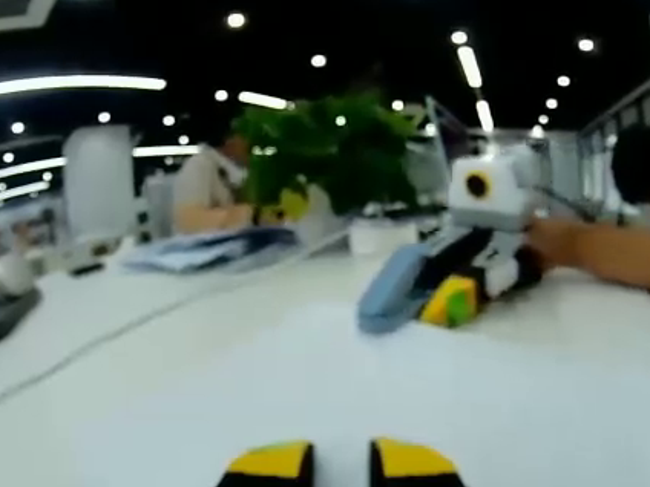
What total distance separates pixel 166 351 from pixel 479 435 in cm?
21.3

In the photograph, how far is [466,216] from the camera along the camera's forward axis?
289 mm

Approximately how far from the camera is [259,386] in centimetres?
16.7

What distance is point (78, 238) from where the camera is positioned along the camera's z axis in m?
3.727

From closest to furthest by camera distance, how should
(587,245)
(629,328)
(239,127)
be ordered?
(629,328) → (587,245) → (239,127)

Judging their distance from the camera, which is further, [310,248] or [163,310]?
[310,248]

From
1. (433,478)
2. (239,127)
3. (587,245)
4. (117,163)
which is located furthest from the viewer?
(117,163)

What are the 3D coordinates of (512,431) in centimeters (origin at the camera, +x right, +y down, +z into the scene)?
(8.0, 7.8, 10.7)

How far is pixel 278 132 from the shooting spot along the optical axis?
451 millimetres

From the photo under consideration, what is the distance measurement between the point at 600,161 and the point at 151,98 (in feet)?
24.129

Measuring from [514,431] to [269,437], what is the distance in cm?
10.9

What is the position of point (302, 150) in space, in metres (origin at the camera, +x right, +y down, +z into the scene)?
(-0.032, -0.130, 0.448)

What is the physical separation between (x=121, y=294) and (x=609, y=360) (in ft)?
1.729

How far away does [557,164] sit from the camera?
15.994 feet

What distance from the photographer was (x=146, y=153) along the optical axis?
4.603m

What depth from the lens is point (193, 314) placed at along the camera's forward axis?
290 millimetres

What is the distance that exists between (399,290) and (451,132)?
0.524 m

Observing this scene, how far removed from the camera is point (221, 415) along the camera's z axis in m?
0.140

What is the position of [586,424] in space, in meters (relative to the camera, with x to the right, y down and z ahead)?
(0.118, 0.077, 0.095)

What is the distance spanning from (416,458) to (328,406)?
70 mm

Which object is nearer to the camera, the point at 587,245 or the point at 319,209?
the point at 587,245

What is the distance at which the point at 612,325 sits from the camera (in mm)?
181
